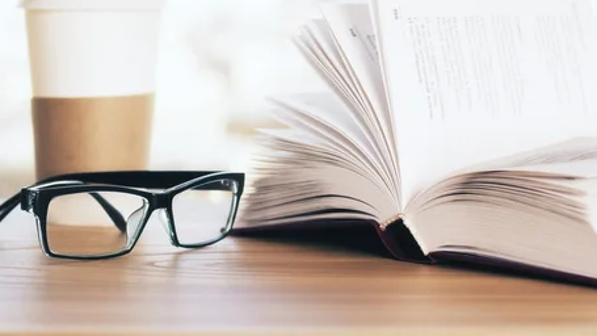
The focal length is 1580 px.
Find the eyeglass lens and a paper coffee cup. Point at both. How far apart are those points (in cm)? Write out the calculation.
Eyeglass lens: pixel (93, 222), depth ≈ 99.9 cm
Paper coffee cup: pixel (91, 72), depth ≈ 101.2 cm
Difference across the image ≈ 9.5 cm
Depth difference = 101.2 - 99.9 = 1.3 cm
Straight-line distance = sqrt(difference across the image^2 + depth difference^2) = sqrt(9.5^2 + 1.3^2) = 9.6 cm
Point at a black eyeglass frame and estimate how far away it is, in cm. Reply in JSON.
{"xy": [116, 184], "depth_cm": 99.4}
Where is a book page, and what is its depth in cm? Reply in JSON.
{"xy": [486, 66], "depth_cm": 94.9}
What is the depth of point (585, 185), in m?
0.815
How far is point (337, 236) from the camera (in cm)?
94.8
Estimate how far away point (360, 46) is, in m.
0.909
